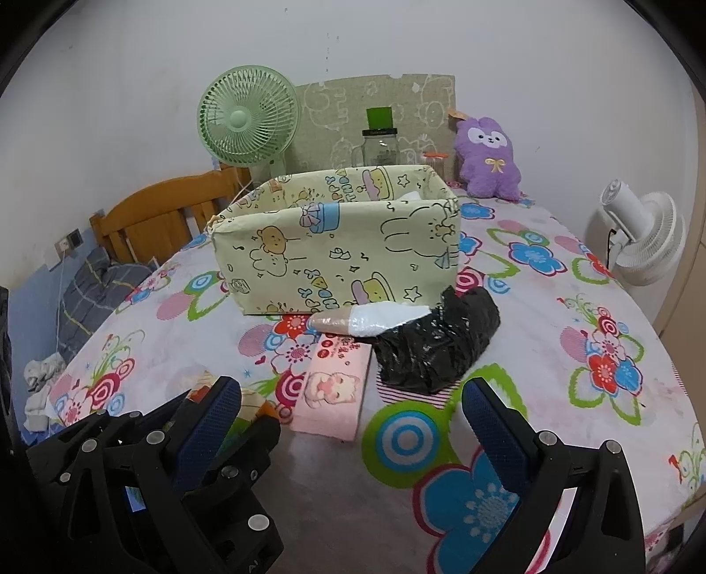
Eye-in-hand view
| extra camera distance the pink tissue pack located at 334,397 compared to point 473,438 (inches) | 1.2 |
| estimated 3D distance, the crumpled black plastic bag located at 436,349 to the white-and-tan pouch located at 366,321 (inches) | 2.4 |
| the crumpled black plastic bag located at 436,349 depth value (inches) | 6.0 |
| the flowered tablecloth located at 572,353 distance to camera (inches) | 6.4 |
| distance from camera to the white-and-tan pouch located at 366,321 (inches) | 7.8 |
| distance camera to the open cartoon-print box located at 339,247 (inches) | 7.6 |
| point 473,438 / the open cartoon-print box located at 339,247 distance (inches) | 6.1 |
